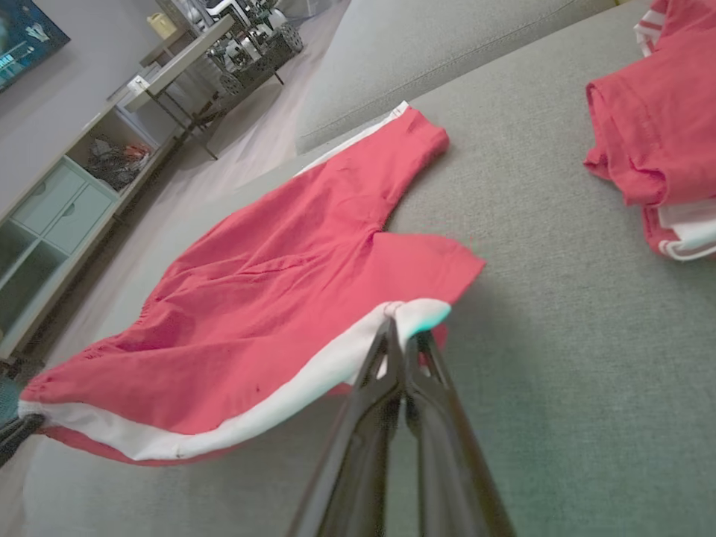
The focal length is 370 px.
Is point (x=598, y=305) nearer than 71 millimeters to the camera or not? no
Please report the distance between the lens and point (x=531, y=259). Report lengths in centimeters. approx. 20.5 centimeters
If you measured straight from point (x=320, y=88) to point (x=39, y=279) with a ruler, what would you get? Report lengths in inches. approx. 84.3 inches
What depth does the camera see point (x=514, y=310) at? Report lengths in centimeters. approx. 19.6 centimeters
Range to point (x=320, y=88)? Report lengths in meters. approx. 0.723 meters
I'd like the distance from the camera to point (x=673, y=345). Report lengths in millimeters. approx. 147 millimeters
